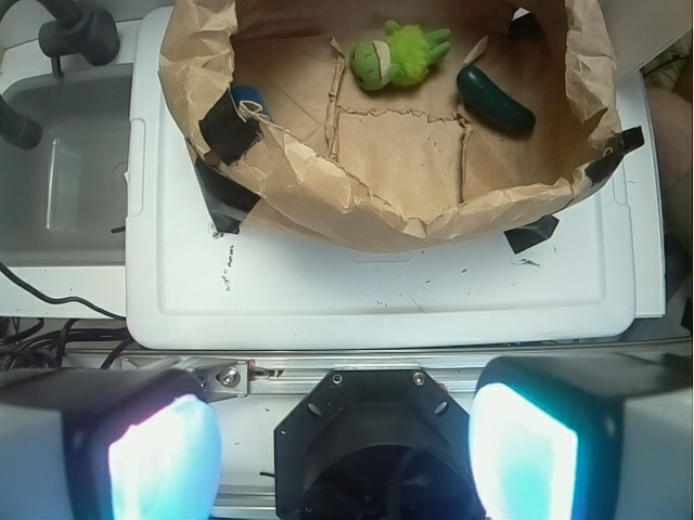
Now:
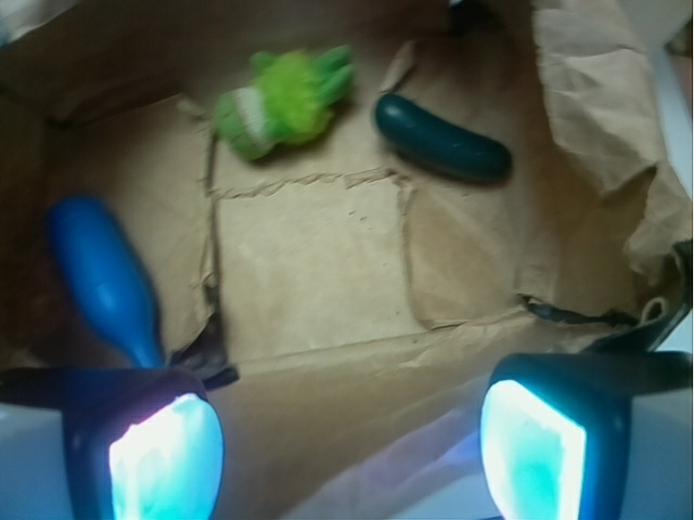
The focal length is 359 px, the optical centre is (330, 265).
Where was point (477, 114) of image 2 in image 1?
[517, 90]
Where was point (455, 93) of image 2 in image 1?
[506, 75]
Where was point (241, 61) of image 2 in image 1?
[368, 24]
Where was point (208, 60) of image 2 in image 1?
[346, 17]
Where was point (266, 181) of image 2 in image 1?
[374, 107]
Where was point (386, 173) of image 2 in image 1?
[455, 117]
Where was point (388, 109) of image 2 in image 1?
[469, 74]
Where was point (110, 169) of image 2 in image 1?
[261, 77]
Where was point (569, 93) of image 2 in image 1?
[576, 71]
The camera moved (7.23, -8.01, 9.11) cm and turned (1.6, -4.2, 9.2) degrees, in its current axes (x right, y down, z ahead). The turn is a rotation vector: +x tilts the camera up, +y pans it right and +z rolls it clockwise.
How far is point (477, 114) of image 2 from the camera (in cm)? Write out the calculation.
Match in image 1: (517, 90)
Lens distortion: too large to triangulate
Depth by eye ≈ 18.1 cm
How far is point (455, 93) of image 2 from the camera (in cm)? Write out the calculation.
Match in image 1: (506, 75)
Lens distortion: too large to triangulate
Depth by eye ≈ 18.3 cm
